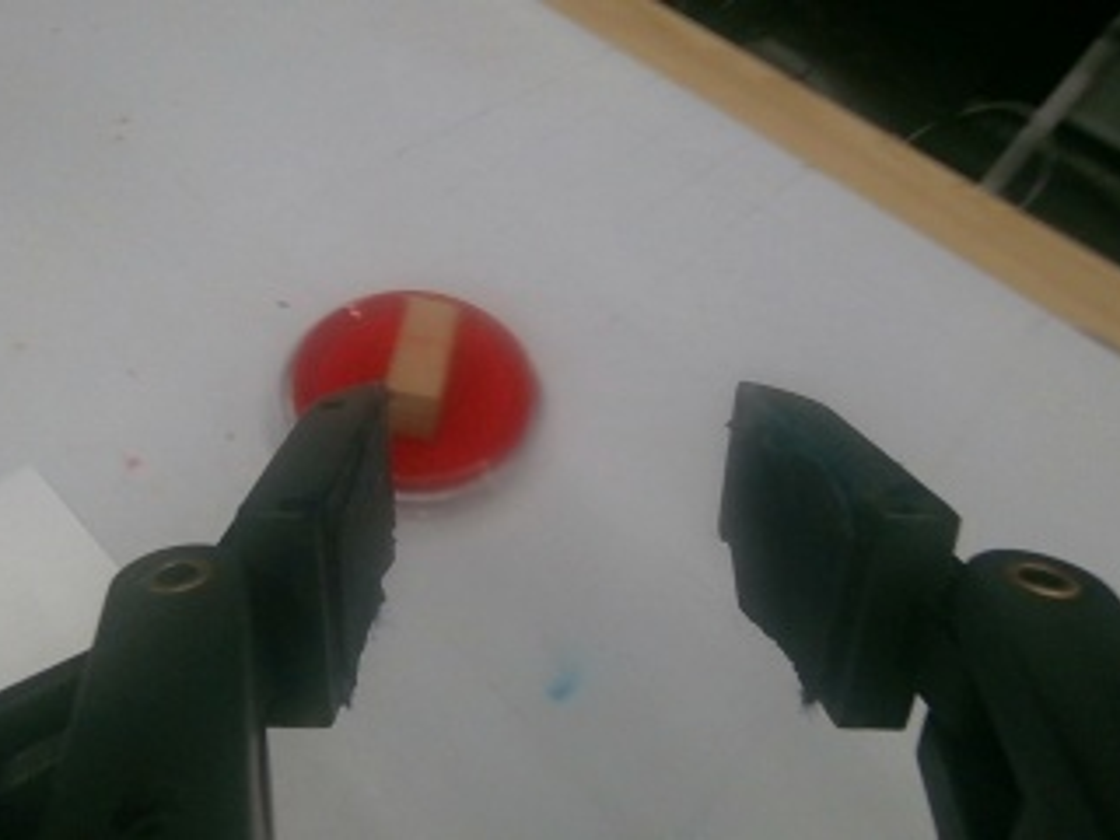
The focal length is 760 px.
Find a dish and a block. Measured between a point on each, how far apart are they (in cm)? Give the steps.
Dish: pixel (495, 397), depth ≈ 23.9 cm
Block: pixel (425, 365), depth ≈ 21.6 cm
Gap in the image plane ≈ 2.1 cm
Depth gap = 23.9 − 21.6 = 2.3 cm
Straight-line distance = √(gap in the image plane² + depth gap²) = √(2.1² + 2.3²) = 3.1 cm
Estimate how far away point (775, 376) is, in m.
0.278
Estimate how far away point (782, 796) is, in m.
0.194
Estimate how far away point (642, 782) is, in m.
0.192
